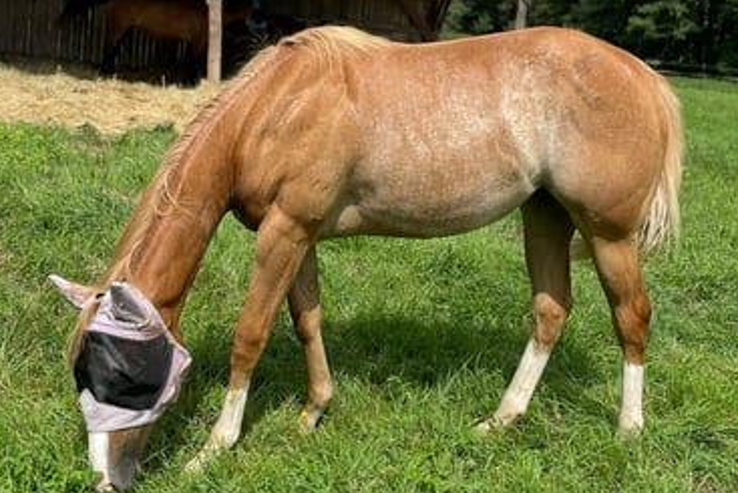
Question: Figure out the length of the grazing horse at (383,180).
[A] 4.17 m
[B] 2.05 m
[C] 1.01 m
Answer: [B]

